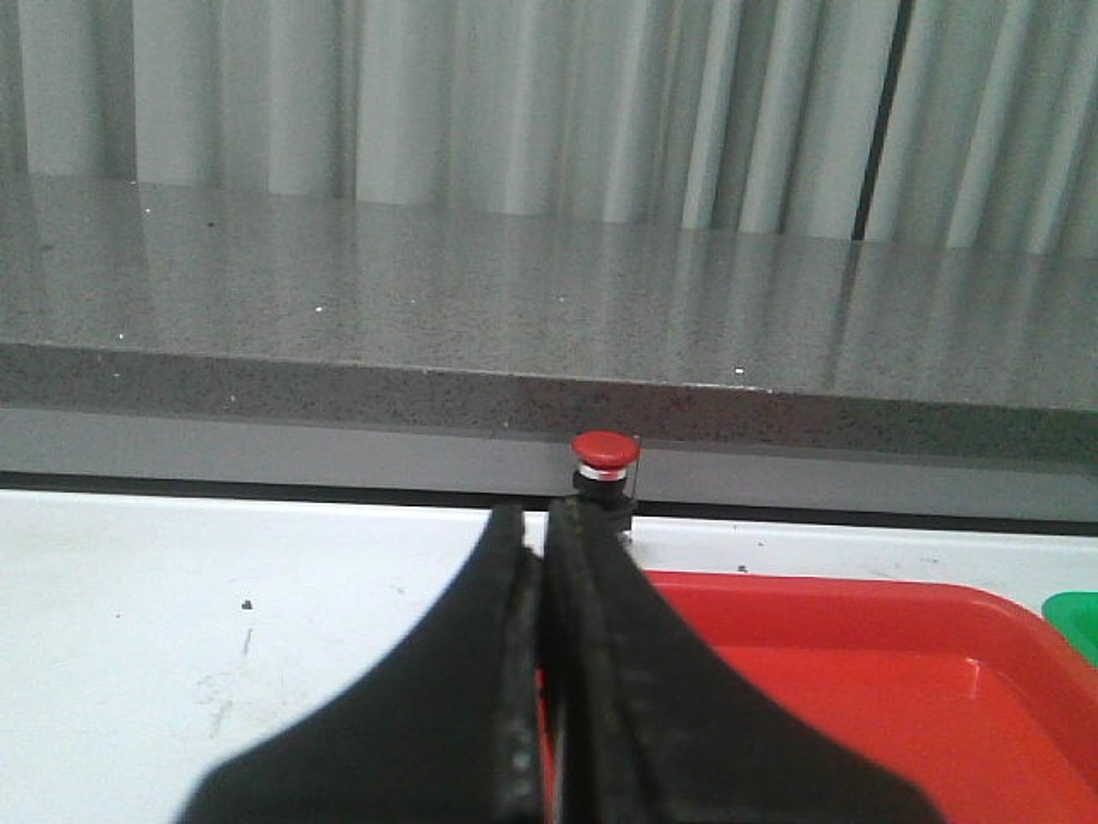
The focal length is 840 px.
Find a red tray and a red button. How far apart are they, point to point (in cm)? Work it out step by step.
Red tray: at (944, 682), depth ≈ 41.9 cm
Red button: at (604, 450), depth ≈ 46.9 cm
Offset in the image plane ≈ 19.7 cm
Depth offset = 46.9 − 41.9 = 5.0 cm
Distance = √(offset in the image plane² + depth offset²) = √(19.7² + 5.0²) = 20.3 cm
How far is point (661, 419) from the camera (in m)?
0.533
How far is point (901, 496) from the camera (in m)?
0.576
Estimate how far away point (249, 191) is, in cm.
111.0
